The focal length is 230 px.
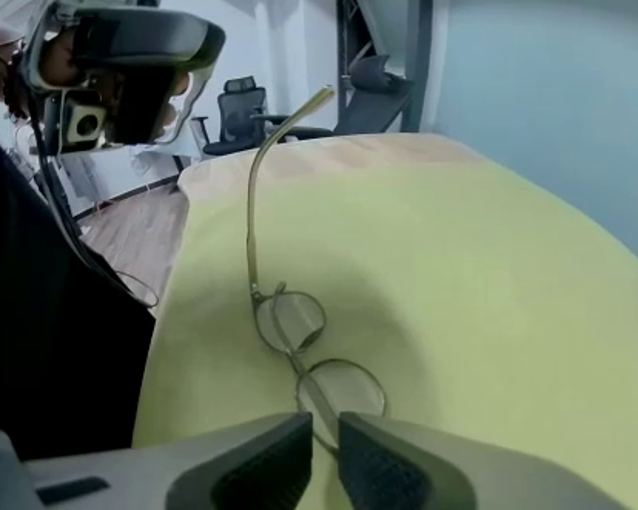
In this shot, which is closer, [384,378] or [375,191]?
[384,378]

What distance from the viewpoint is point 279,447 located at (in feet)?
0.21

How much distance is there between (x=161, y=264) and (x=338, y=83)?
188.0cm

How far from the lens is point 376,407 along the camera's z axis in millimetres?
124

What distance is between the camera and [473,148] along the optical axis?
0.94 meters

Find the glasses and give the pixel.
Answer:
(293, 321)

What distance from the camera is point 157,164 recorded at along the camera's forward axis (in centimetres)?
219.3

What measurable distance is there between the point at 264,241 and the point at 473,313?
227 millimetres

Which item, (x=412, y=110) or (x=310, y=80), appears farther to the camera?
(x=310, y=80)

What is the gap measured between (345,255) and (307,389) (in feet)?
0.46

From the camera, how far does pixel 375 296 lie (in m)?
0.20

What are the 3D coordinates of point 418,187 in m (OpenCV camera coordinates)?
(0.164, -0.116, 0.372)

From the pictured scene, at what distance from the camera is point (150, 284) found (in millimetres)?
1235

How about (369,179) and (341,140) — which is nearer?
(369,179)

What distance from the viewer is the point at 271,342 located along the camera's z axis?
0.16m

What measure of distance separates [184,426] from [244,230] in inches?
8.68

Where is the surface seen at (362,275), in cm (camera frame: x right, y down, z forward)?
(4.2, 1.9, 21.8)

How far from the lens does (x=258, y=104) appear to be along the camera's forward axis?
212.0cm
